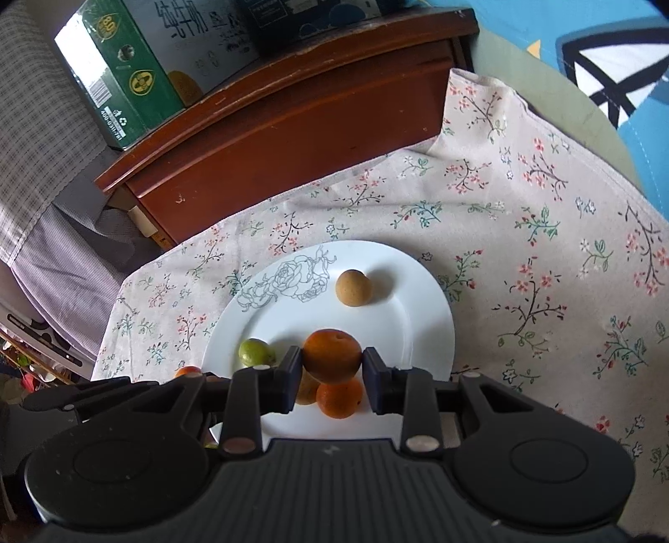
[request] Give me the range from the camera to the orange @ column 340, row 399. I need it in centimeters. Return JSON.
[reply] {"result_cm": 17.4}
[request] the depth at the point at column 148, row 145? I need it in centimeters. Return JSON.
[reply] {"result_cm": 28.7}
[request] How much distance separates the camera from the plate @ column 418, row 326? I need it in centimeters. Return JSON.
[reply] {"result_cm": 20.5}
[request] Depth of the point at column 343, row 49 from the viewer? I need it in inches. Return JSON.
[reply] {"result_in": 9.2}
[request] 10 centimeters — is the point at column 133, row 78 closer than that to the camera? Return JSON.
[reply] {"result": false}
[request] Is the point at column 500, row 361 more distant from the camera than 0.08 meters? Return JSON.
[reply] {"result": true}
